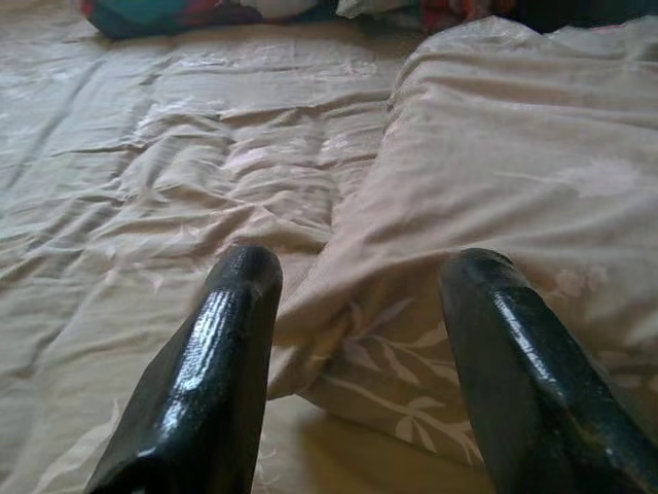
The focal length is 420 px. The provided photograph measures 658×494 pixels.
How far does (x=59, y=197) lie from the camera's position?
0.524 m

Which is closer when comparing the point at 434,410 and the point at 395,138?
the point at 434,410

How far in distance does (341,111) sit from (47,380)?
21.00 inches

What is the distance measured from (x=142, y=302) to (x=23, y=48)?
0.866m

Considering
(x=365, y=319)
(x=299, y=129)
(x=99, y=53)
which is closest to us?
(x=365, y=319)

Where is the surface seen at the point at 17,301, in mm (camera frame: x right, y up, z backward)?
(-300, -51, -399)

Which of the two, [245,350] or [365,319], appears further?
[365,319]

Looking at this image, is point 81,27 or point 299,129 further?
point 81,27

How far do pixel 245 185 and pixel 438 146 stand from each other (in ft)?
0.848

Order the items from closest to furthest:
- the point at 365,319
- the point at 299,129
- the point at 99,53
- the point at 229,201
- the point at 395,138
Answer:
the point at 365,319 < the point at 395,138 < the point at 229,201 < the point at 299,129 < the point at 99,53

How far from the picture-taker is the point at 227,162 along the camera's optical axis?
583 mm

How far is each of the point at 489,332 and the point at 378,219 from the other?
9.10 inches

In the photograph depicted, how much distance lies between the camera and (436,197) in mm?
320

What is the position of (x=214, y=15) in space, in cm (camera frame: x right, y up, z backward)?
(-26.3, 52.8, -94.6)

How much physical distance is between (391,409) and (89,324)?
28.1 cm

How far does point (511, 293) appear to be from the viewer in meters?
0.075

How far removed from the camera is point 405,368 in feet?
0.896

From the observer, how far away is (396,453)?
283 mm

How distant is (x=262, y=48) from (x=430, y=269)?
0.772m

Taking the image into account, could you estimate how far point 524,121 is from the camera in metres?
0.394

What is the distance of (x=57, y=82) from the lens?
0.788 metres

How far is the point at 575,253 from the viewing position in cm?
25.0

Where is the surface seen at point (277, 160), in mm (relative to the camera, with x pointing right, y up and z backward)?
(-74, 122, -587)
